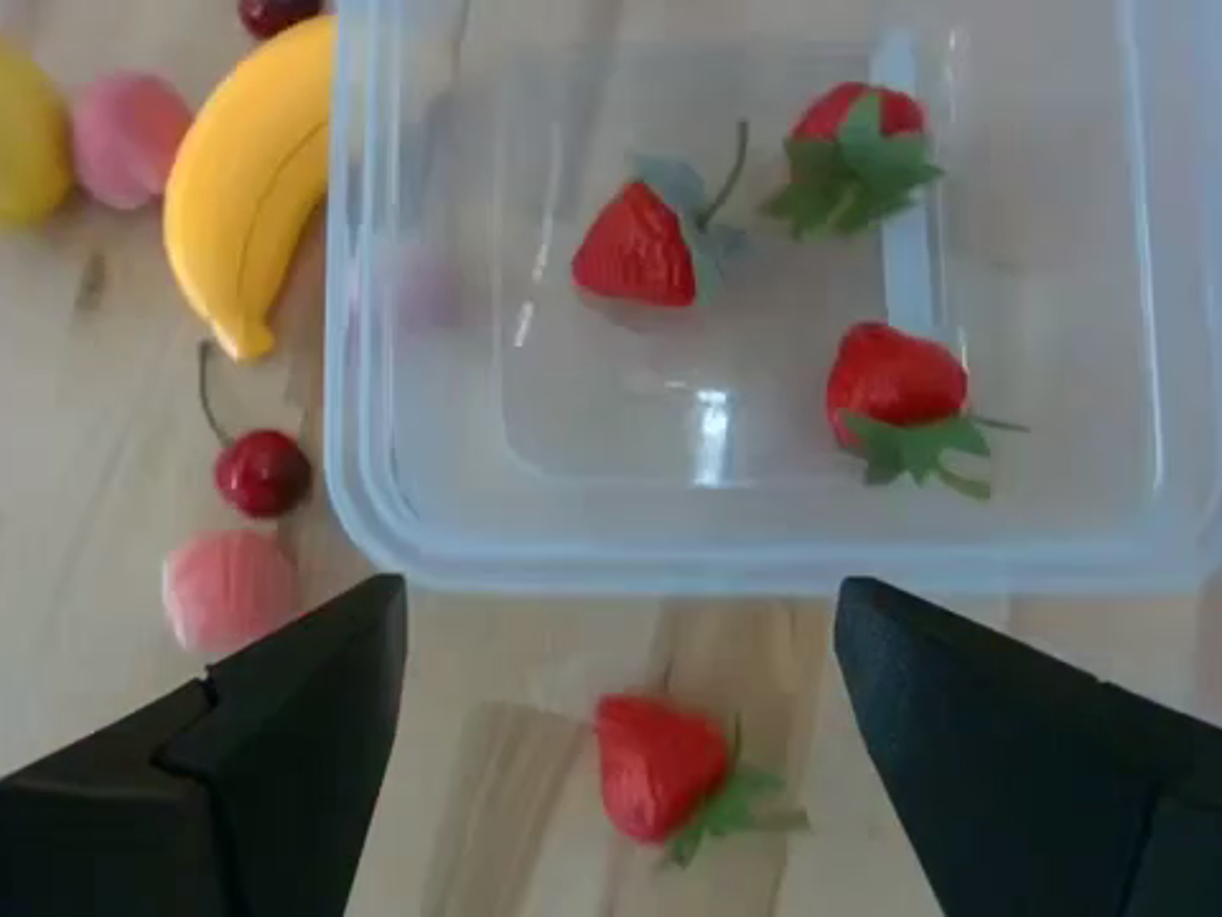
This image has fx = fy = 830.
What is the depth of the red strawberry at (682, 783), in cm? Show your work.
True size ≈ 3.2 cm
Edge pixels: (634, 839), (723, 737)
Apparent size = √((723 - 634)² + (839 - 737)²) = 135 px
Distance from the camera = focal length · true size / apparent size = 830 · 3.2 / 135 = 19.7 cm
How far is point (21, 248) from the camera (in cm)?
22.9
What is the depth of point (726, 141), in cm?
22.4
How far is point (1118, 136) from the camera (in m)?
0.220
